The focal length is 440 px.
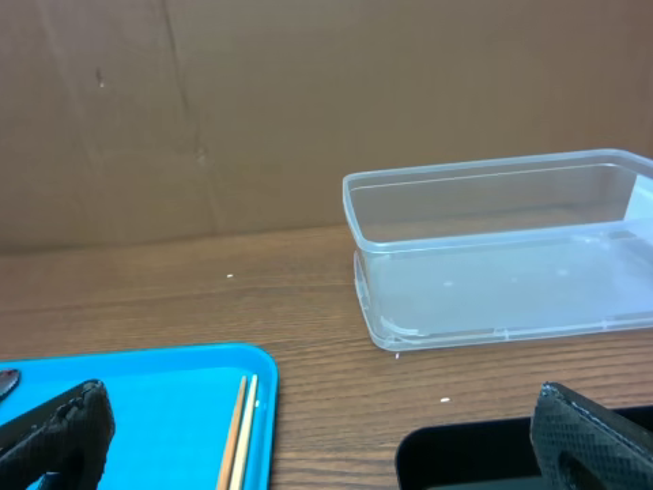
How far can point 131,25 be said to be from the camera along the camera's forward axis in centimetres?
51.9

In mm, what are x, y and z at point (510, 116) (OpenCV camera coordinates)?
(241, -168, 577)

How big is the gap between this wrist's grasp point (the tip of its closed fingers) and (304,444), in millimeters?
237

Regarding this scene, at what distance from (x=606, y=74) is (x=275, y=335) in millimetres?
518

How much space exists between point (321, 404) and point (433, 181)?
0.899 feet

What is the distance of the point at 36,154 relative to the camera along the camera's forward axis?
59.0cm

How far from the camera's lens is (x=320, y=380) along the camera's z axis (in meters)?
0.363

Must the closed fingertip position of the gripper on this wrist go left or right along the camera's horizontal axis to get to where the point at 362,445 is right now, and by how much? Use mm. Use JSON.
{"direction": "right", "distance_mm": 26}

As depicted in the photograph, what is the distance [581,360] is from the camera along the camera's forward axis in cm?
35.6

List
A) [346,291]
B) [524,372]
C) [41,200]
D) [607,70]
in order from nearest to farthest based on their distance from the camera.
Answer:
[524,372] → [346,291] → [607,70] → [41,200]

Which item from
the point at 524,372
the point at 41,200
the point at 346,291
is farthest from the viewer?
the point at 41,200

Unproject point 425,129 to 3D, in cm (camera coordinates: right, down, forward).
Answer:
(13.0, -15.2, 58.4)

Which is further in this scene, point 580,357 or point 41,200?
point 41,200

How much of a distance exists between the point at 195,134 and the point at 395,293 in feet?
1.204

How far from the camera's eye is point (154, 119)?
0.571 metres

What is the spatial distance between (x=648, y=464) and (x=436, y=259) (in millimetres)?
283

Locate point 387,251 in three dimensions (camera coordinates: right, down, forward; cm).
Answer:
(4.6, 0.5, 33.6)

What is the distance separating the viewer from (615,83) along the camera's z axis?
560 millimetres

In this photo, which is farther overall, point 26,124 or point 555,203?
point 26,124

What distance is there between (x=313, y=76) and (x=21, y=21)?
1.163ft

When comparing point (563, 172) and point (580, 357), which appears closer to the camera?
point (580, 357)

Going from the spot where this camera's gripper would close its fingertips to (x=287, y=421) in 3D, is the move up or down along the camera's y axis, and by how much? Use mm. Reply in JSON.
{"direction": "down", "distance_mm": 97}

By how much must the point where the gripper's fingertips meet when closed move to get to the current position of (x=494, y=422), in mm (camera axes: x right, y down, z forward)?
(98, 67, 158)

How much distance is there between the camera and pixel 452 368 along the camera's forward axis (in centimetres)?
36.1

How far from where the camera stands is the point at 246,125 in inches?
22.71

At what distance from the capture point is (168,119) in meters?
0.571

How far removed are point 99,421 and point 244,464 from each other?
222mm
